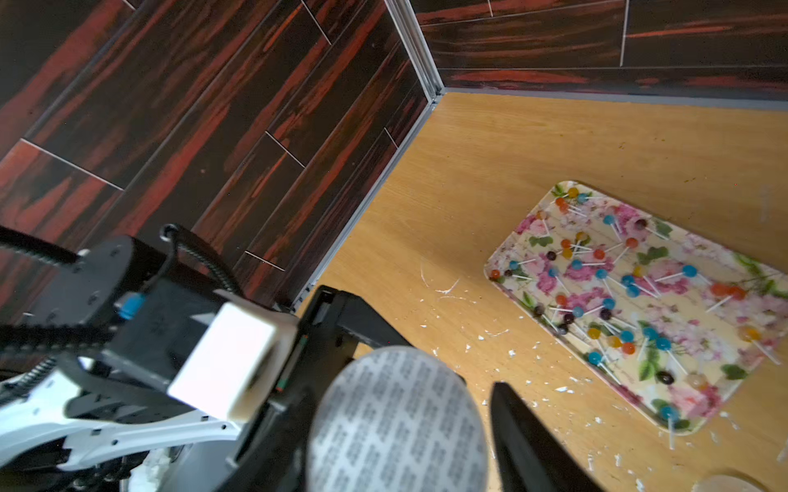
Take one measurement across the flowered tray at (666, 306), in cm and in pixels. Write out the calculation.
True size ≈ 21.5 cm
Edges: (584, 362), (695, 234)
Size in pixels = √((695 − 584)² + (362 − 234)²) = 169 px
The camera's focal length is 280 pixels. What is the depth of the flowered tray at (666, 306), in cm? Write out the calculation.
Distance from the camera = focal length × true size / size in pixels = 280 × 21.5 / 169 = 35.6 cm
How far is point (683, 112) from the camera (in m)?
0.442
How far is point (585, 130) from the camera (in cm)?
51.3
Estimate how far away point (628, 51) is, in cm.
45.7
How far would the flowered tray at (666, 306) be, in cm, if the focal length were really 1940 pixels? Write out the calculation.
Distance from the camera = focal length × true size / size in pixels = 1940 × 21.5 / 169 = 246.8 cm
